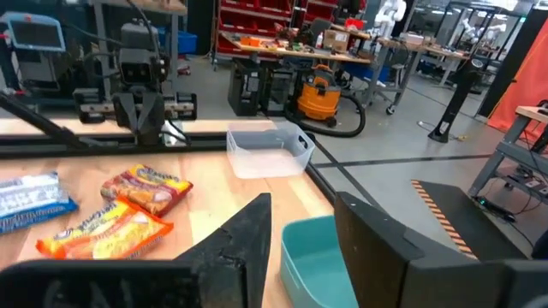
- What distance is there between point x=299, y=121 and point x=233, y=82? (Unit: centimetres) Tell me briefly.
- The distance of point x=299, y=121 from point x=233, y=82 is about 83.9 cm.
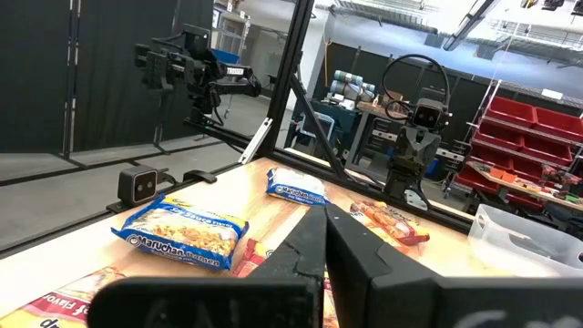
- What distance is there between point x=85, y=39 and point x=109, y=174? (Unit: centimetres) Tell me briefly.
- The distance of point x=85, y=39 from point x=109, y=174 is about 96.8 cm.
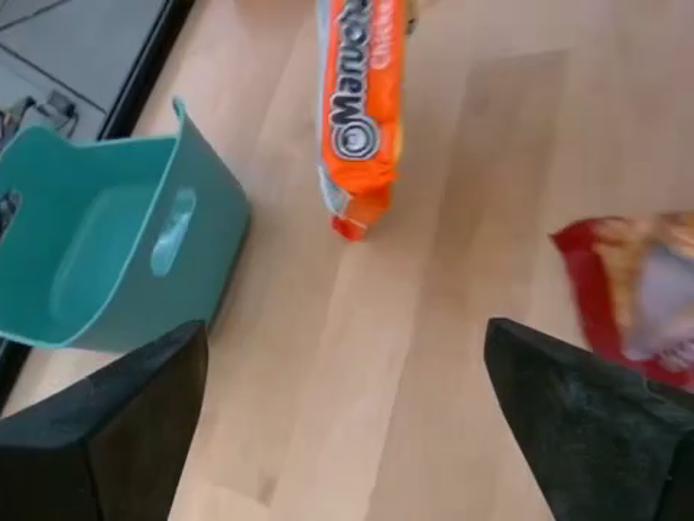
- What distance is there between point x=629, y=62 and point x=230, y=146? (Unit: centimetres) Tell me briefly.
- The distance of point x=629, y=62 from point x=230, y=146 is about 23.9 cm.
